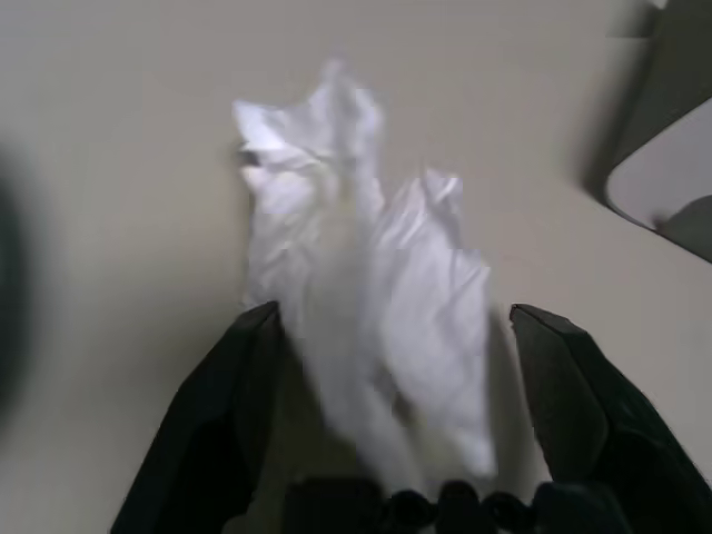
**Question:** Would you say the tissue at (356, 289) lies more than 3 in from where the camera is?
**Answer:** yep

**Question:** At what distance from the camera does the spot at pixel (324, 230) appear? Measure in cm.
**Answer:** roughly 13.0 cm

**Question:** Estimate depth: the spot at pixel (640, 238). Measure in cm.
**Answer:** roughly 15.0 cm

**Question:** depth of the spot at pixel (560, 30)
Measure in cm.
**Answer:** roughly 19.6 cm

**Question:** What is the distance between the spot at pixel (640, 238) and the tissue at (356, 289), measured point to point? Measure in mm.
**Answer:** roughly 104 mm

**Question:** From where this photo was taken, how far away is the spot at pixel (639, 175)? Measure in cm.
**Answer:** roughly 14.8 cm

